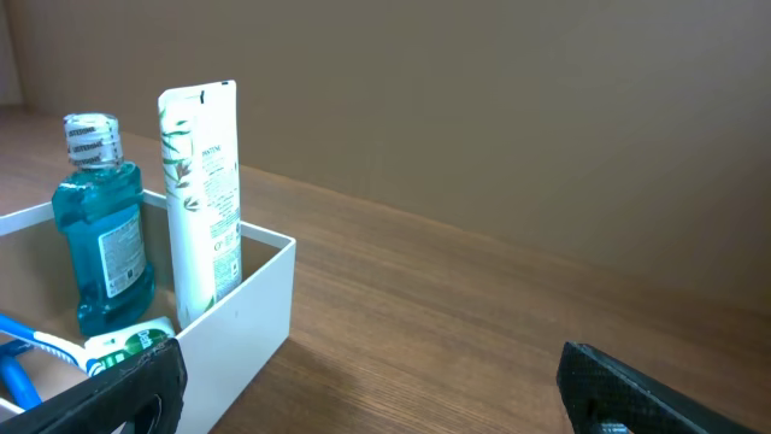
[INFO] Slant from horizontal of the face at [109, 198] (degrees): 82
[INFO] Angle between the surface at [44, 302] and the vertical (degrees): 0
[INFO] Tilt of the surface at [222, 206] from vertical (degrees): 9
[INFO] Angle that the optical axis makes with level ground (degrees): 25
